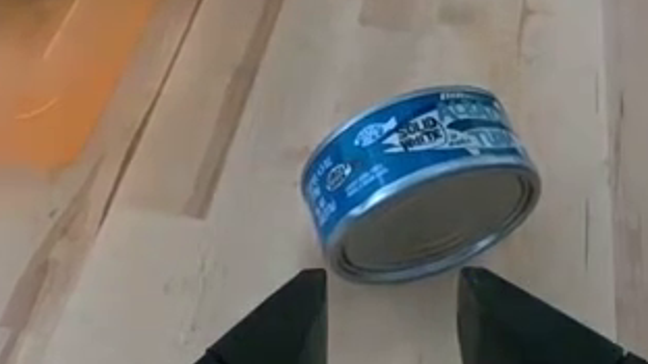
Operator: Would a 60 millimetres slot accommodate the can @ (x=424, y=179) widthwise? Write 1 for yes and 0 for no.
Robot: 0
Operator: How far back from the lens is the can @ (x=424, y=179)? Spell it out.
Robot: two hundred twelve millimetres
